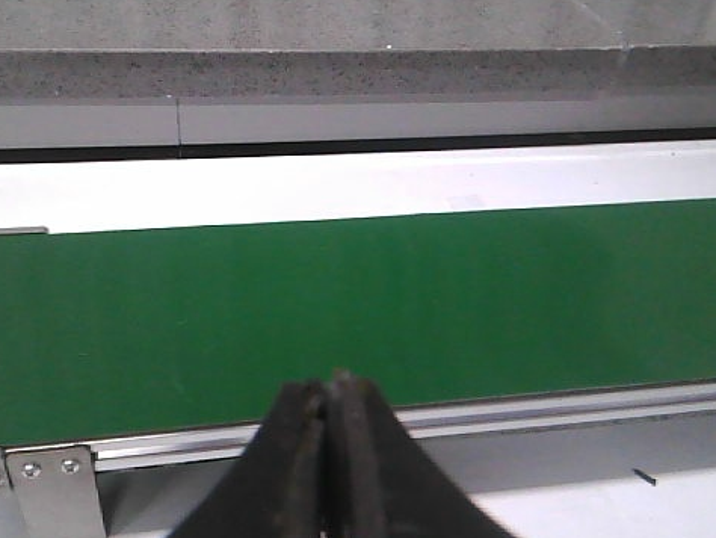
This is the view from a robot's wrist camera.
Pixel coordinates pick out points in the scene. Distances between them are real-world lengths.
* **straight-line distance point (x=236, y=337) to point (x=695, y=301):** 24.9 cm.
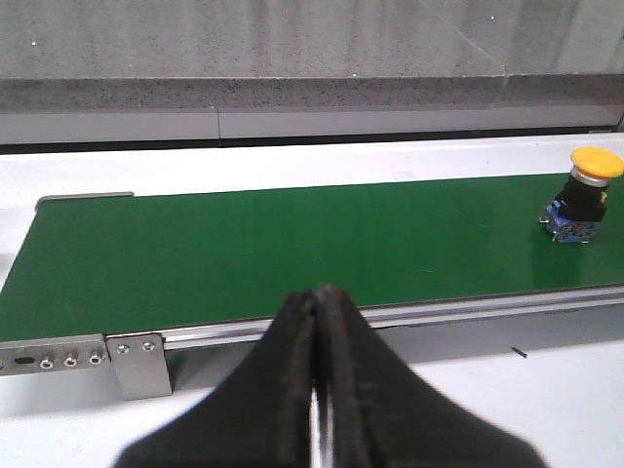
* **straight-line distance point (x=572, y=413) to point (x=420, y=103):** 40.1 cm.
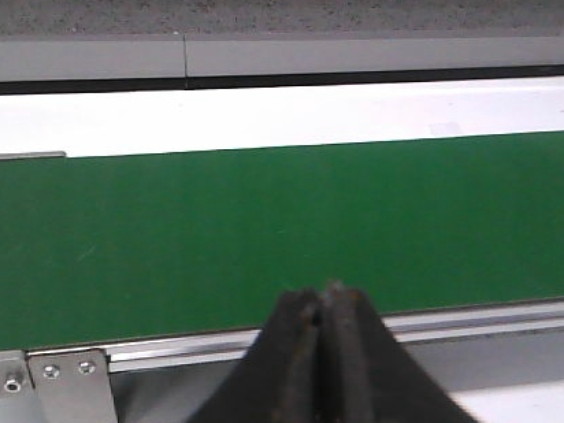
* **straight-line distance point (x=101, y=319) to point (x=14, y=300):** 4.6 cm.
